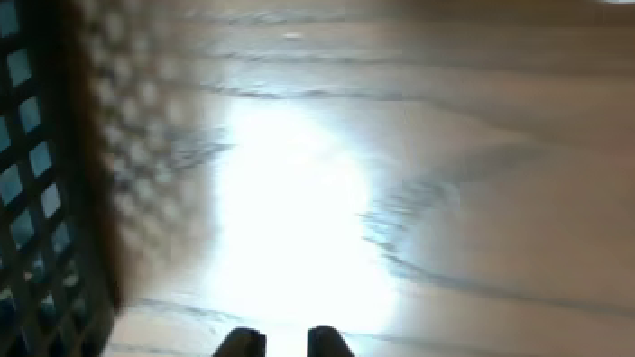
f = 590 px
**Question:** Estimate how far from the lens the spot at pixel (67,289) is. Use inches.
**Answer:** 6.5

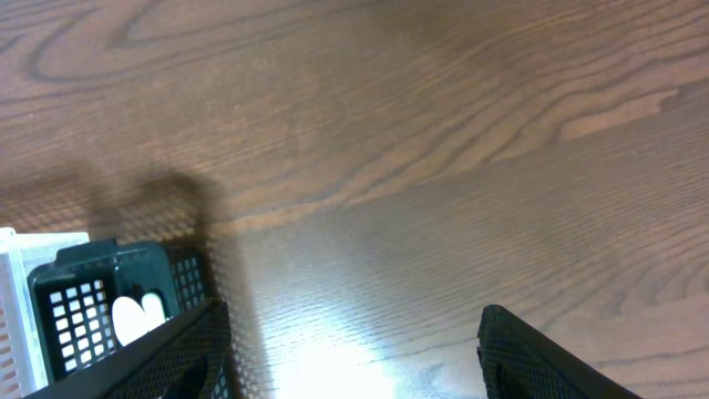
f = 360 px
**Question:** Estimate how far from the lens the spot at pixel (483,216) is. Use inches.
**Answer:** 14.2

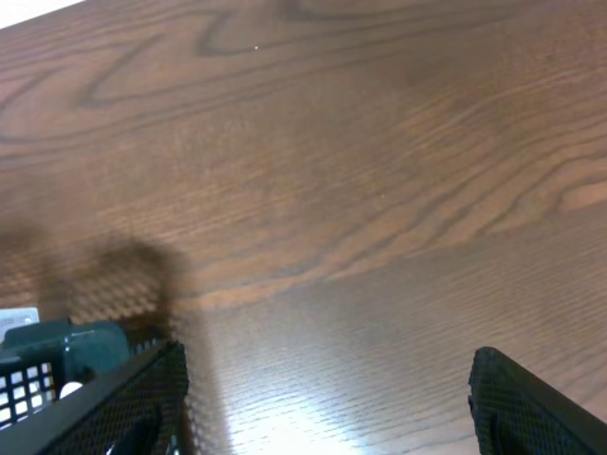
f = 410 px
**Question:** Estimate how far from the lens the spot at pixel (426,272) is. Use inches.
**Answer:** 14.5

